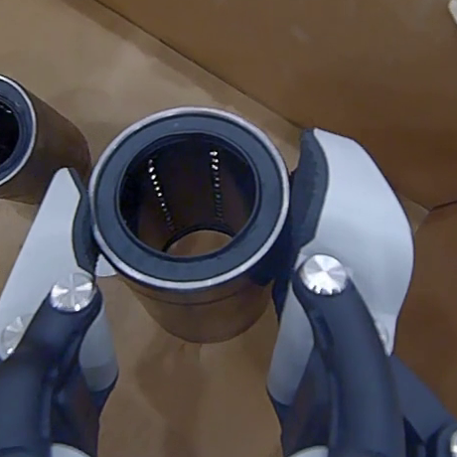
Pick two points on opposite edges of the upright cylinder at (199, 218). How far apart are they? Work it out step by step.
True size ≈ 4.7 cm
Endpoints: (124, 278), (280, 155)
Size in pixels = √((280 - 124)² + (278 - 155)²) = 199 px
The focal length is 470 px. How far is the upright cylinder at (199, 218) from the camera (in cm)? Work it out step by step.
Distance = focal length · true size / size in pixels = 470 · 4.7 / 199 = 11.1 cm
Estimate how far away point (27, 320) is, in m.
0.086
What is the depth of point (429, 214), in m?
0.236
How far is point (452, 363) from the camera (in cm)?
12.7
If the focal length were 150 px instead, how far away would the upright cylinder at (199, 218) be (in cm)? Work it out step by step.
Distance = focal length · true size / size in pixels = 150 · 4.7 / 199 = 3.5 cm
